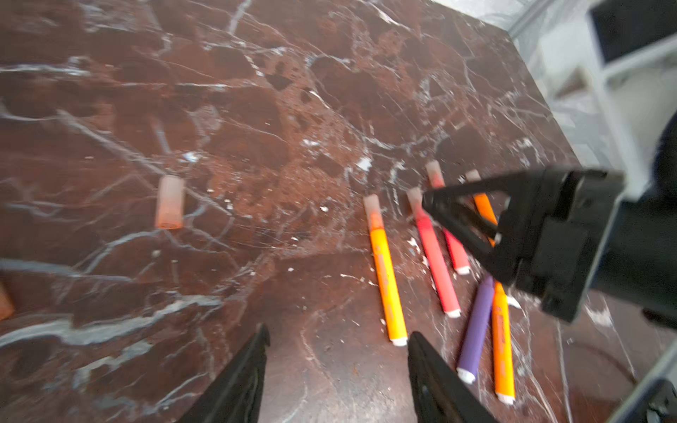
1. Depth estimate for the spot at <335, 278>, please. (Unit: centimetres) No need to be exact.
22cm
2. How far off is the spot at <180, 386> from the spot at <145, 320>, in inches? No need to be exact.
2in
